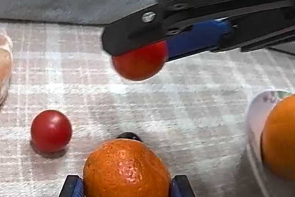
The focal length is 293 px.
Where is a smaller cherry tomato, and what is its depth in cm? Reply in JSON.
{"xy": [51, 130], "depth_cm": 16.1}
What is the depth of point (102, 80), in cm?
23.0
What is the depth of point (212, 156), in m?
0.211
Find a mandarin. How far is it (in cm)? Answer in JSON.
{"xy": [127, 189], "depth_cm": 10.9}
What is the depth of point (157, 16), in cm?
12.6
